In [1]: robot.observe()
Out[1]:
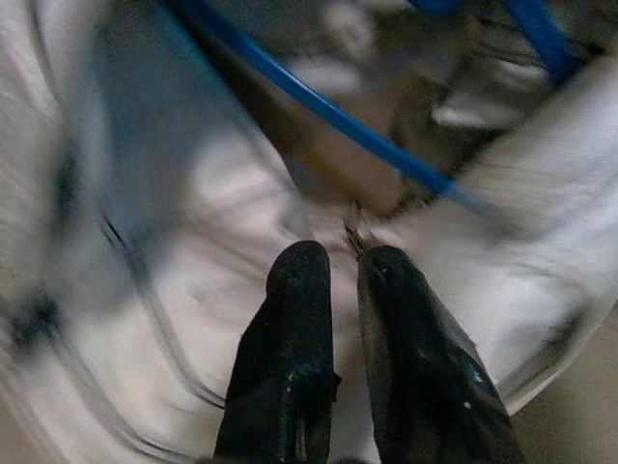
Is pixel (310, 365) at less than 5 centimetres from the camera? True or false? False
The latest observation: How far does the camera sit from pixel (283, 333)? 6.6 centimetres
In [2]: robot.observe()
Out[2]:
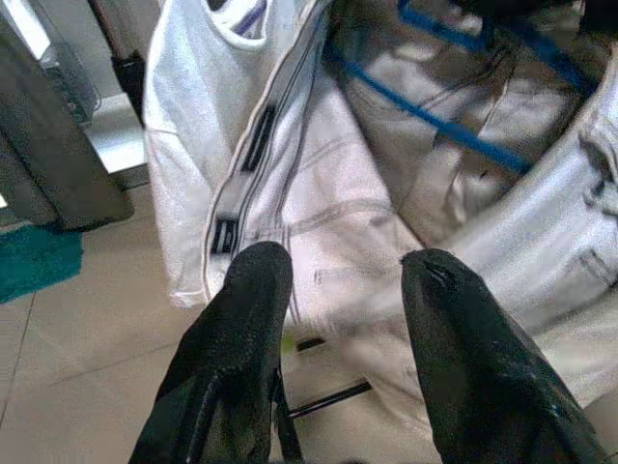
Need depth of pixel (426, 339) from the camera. 8.5 centimetres
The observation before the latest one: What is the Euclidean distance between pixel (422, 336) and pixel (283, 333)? 2.3 centimetres
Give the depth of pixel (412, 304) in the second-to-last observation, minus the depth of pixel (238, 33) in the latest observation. -25.8 centimetres
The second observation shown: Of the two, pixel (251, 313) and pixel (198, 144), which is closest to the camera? Pixel (251, 313)
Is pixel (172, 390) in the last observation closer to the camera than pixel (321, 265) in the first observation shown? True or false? True
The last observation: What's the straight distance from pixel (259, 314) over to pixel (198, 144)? 23.6 centimetres
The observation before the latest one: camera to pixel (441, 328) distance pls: 6.7 centimetres
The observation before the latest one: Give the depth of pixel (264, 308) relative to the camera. 7.1 centimetres
